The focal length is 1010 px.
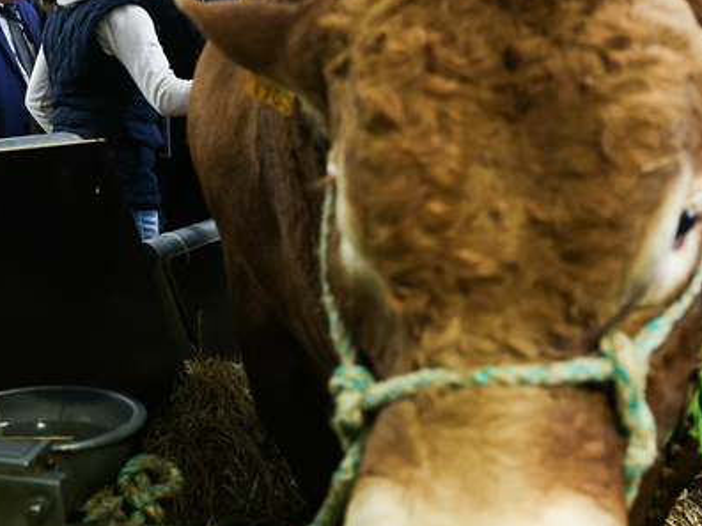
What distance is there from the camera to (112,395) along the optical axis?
2.38 metres

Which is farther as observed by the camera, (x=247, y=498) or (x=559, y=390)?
(x=247, y=498)

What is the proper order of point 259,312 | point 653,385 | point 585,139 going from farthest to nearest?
1. point 259,312
2. point 653,385
3. point 585,139

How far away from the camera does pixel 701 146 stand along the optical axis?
1330 millimetres

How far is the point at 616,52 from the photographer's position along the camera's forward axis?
1.23 m

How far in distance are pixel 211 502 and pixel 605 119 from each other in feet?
6.53

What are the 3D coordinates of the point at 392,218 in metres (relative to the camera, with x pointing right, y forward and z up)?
(0.05, 1.26, 0.06)

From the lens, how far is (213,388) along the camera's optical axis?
3.37 metres

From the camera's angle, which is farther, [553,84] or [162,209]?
[162,209]

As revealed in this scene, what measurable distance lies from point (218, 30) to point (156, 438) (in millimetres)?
1796

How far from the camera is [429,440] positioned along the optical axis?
1.22 metres

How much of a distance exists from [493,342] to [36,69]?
10.3ft

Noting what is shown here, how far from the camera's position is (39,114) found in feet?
12.9

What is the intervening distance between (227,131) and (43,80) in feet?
5.45

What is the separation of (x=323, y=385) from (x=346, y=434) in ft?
3.05

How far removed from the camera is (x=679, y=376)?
151 centimetres

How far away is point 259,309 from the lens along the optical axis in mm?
2535

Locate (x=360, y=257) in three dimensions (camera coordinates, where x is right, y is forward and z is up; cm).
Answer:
(1, 140, 1)

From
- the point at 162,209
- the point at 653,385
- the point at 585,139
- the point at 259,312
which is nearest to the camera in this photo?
the point at 585,139

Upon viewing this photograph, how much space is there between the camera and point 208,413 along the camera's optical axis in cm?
323

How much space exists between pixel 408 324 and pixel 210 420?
197 cm

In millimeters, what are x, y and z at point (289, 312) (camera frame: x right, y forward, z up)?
(-133, 2325, -110)

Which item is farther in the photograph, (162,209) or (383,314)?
(162,209)
